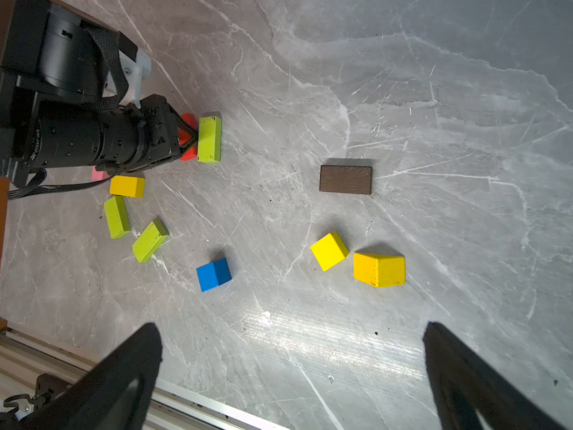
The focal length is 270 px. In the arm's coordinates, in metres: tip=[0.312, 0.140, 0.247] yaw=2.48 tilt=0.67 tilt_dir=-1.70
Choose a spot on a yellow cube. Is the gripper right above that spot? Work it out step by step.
Yellow cube: pixel (378, 269)
Where the gripper would land: (363, 250)
Offset right in the image ≈ 0.017 m
Offset up in the image ≈ -0.014 m
Image right, in the arm's axes = (cos(yaw), sin(yaw)) = (cos(2.48), sin(2.48)) = (-0.789, 0.614)
Image up, in the arm's axes = (-sin(yaw), cos(yaw)) = (-0.614, -0.789)
Move = offset right × image right + offset up × image up = 0.017 × (-0.789, 0.614) + (-0.014) × (-0.614, -0.789) = (-0.005, 0.021) m
Goal = tip + move = (0.312, 0.140) + (-0.005, 0.021) = (0.307, 0.161) m
Length of the move = √((-0.005)² + 0.021²) = 0.022 m
Lined up (within 0.02 m)? 0.022 ≥ 0.02, so no
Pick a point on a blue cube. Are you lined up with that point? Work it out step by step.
Blue cube: pixel (213, 274)
Where the gripper would land: (363, 250)
Offset right in the image ≈ -0.187 m
Offset up in the image ≈ -0.034 m
Image right, in the arm's axes = (cos(yaw), sin(yaw)) = (cos(2.48), sin(2.48)) = (-0.789, 0.614)
Image up, in the arm's axes = (-sin(yaw), cos(yaw)) = (-0.614, -0.789)
Move = offset right × image right + offset up × image up = -0.187 × (-0.789, 0.614) + (-0.034) × (-0.614, -0.789) = (0.168, -0.088) m
Goal = tip + move = (0.312, 0.140) + (0.168, -0.088) = (0.480, 0.052) m
Length of the move = √(0.168² + (-0.088)²) = 0.190 m
Lined up (within 0.02 m)? 0.190 ≥ 0.02, so no
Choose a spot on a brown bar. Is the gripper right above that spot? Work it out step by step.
Brown bar: pixel (341, 178)
Where the gripper would land: (363, 250)
Offset right in the image ≈ -0.022 m
Offset up in the image ≈ 0.078 m
Image right, in the arm's axes = (cos(yaw), sin(yaw)) = (cos(2.48), sin(2.48)) = (-0.789, 0.614)
Image up, in the arm's axes = (-sin(yaw), cos(yaw)) = (-0.614, -0.789)
Move = offset right × image right + offset up × image up = -0.022 × (-0.789, 0.614) + 0.078 × (-0.614, -0.789) = (-0.031, -0.075) m
Goal = tip + move = (0.312, 0.140) + (-0.031, -0.075) = (0.281, 0.065) m
Length of the move = √((-0.031)² + (-0.075)²) = 0.081 m
Lined up (within 0.02 m)? 0.081 ≥ 0.02, so no
